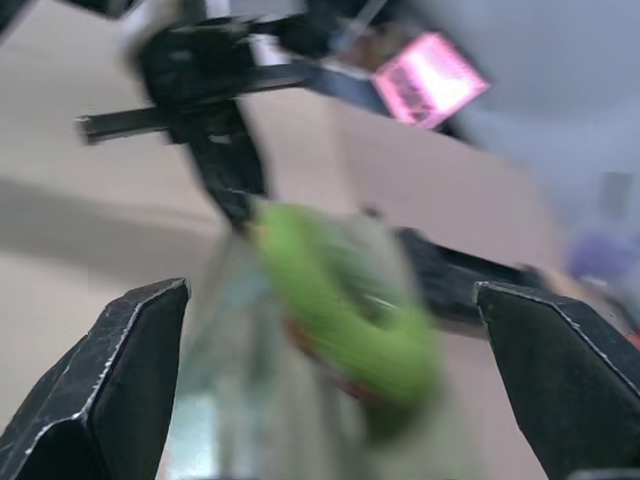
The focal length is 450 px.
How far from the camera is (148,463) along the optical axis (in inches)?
2.78

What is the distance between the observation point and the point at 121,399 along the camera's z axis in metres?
0.062

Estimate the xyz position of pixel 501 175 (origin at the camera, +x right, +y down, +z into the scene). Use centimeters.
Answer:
(31.9, -11.4, 80.0)

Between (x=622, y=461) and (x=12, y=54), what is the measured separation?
0.548 m

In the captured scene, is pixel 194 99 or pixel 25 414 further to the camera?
pixel 194 99

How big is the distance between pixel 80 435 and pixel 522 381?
0.077m

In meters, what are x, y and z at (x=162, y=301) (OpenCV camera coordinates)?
(-0.030, 0.012, 0.083)

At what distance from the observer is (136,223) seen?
35.4 cm

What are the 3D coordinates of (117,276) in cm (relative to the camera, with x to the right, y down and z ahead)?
(-14.6, 2.7, 31.6)

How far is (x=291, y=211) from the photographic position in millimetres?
187

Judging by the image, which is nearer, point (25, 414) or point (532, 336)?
point (25, 414)

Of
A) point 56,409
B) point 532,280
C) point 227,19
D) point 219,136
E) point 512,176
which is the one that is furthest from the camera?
point 512,176

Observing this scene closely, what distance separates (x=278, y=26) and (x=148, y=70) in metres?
0.064

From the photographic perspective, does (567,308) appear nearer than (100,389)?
No

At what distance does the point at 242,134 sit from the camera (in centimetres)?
22.7

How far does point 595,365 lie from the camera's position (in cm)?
6.8

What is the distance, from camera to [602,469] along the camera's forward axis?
0.067 metres

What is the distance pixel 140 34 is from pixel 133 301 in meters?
0.158

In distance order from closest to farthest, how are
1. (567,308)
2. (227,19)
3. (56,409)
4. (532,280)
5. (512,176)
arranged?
1. (56,409)
2. (567,308)
3. (227,19)
4. (532,280)
5. (512,176)

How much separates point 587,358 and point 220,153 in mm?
186

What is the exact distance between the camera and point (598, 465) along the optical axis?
0.221 ft

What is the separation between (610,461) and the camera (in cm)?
6.5

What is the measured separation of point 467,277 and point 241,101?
338 mm
